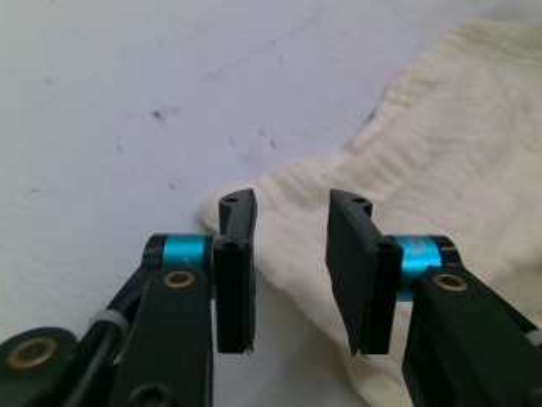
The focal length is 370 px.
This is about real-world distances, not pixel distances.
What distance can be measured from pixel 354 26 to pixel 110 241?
0.730ft

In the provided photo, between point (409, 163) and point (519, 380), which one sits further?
point (409, 163)

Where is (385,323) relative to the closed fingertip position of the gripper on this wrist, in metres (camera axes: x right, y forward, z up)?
(0.019, -0.037, -0.017)

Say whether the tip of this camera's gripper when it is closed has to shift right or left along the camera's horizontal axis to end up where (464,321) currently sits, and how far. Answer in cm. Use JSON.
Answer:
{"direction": "right", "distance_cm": 2.7}

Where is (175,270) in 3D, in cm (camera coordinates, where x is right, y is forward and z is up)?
(-1.9, 7.2, -1.3)

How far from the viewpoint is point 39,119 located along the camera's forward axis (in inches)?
6.48

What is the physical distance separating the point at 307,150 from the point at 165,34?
11.3cm

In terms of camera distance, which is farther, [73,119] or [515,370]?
[73,119]

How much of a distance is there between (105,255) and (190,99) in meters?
0.09

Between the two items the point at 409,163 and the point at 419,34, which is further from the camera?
the point at 419,34

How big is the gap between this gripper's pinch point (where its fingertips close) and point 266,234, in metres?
0.04

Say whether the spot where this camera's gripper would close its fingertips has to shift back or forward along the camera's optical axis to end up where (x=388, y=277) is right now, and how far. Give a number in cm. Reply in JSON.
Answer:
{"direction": "back", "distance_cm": 3.8}

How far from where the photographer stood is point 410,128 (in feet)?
0.67

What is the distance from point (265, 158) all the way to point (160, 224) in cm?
6.0

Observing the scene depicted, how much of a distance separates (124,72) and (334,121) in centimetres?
11.6

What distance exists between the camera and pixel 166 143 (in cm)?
17.2

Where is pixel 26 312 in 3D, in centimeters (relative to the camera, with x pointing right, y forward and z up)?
(-8.3, 12.1, -3.7)

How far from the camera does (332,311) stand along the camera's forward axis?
134mm

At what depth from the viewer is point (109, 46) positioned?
0.20m

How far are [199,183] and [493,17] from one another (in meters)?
0.30

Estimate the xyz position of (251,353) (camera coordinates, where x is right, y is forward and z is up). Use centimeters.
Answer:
(-0.7, 12.9, -5.3)

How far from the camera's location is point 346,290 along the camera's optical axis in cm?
8.9

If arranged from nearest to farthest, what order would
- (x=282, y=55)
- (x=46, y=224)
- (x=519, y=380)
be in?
(x=519, y=380)
(x=46, y=224)
(x=282, y=55)

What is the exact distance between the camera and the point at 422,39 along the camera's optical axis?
27.1cm

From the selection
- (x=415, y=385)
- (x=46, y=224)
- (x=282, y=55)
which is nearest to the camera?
(x=415, y=385)

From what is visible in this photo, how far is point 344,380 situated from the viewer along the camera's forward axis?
131mm

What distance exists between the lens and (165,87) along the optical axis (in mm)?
192
